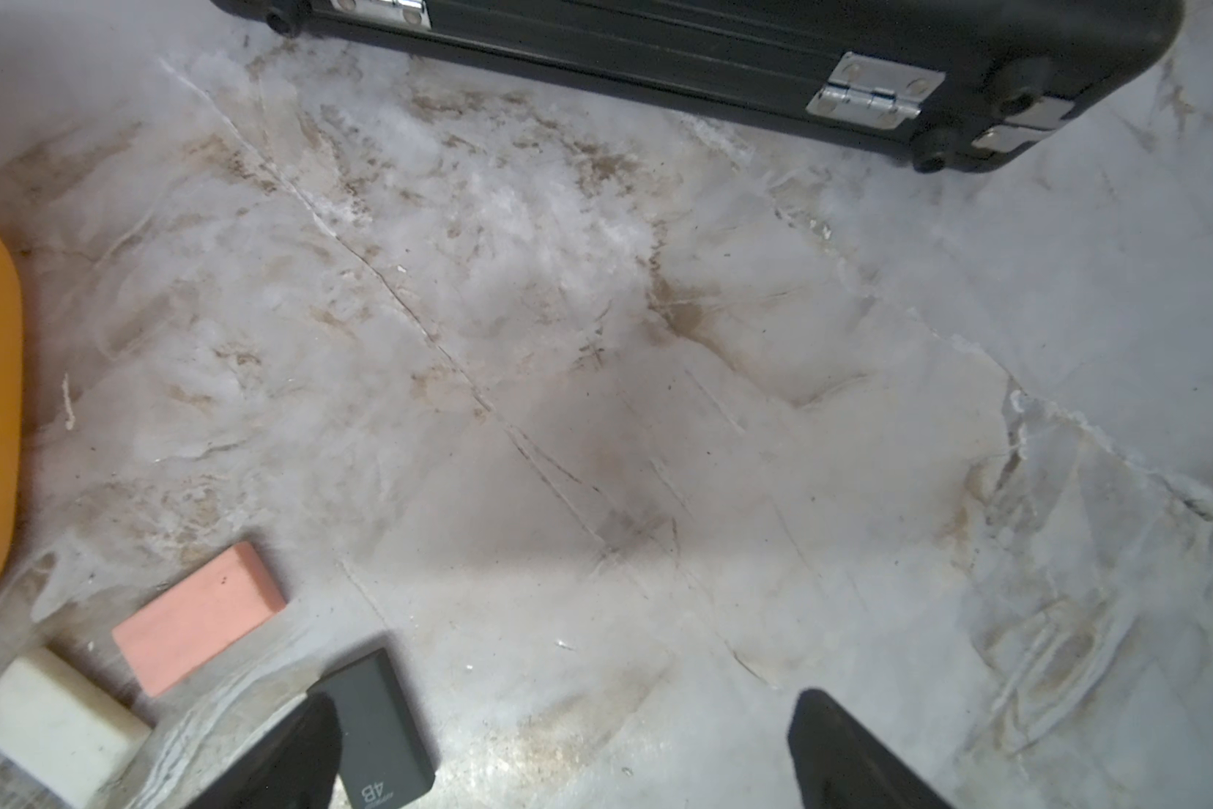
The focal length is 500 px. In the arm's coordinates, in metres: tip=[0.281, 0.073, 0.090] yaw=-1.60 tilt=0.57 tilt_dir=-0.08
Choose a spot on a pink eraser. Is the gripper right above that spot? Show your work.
Pink eraser: at (224, 599)
Going straight down, the gripper lands at: (563, 617)
Offset right in the picture ~ -0.109 m
Offset up in the picture ~ 0.009 m
Picture right, in the arm's axes = (cos(yaw), sin(yaw)) = (cos(-1.60), sin(-1.60)) = (-0.029, -1.000)
Picture up, in the arm's axes = (-sin(yaw), cos(yaw)) = (1.000, -0.029)
Move = offset right * picture right + offset up * picture up = -0.109 * (-0.029, -1.000) + 0.009 * (1.000, -0.029) = (0.012, 0.109) m
New position = tip + move = (0.281, 0.073) + (0.012, 0.109) = (0.293, 0.182) m
Distance to move = sqrt(0.012**2 + 0.109**2) = 0.110 m
Lined up (within 0.02 m)? 0.110 >= 0.02, so no
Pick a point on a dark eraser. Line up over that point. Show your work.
Dark eraser: at (385, 764)
Going straight down, the gripper lands at: (563, 617)
Offset right in the picture ~ -0.057 m
Offset up in the picture ~ -0.040 m
Picture right, in the arm's axes = (cos(yaw), sin(yaw)) = (cos(-1.60), sin(-1.60)) = (-0.029, -1.000)
Picture up, in the arm's axes = (-sin(yaw), cos(yaw)) = (1.000, -0.029)
Move = offset right * picture right + offset up * picture up = -0.057 * (-0.029, -1.000) + (-0.040) * (1.000, -0.029) = (-0.038, 0.058) m
New position = tip + move = (0.281, 0.073) + (-0.038, 0.058) = (0.243, 0.131) m
Distance to move = sqrt((-0.038)**2 + 0.058**2) = 0.069 m
Lined up to begin with (within 0.02 m)? 0.069 >= 0.02, so no
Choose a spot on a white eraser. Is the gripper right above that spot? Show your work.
White eraser: at (48, 719)
Going straight down, the gripper lands at: (563, 617)
Offset right in the picture ~ -0.159 m
Offset up in the picture ~ -0.025 m
Picture right, in the arm's axes = (cos(yaw), sin(yaw)) = (cos(-1.60), sin(-1.60)) = (-0.029, -1.000)
Picture up, in the arm's axes = (-sin(yaw), cos(yaw)) = (1.000, -0.029)
Move = offset right * picture right + offset up * picture up = -0.159 * (-0.029, -1.000) + (-0.025) * (1.000, -0.029) = (-0.020, 0.160) m
New position = tip + move = (0.281, 0.073) + (-0.020, 0.160) = (0.261, 0.233) m
Distance to move = sqrt((-0.020)**2 + 0.160**2) = 0.161 m
Lined up (within 0.02 m)? 0.161 >= 0.02, so no
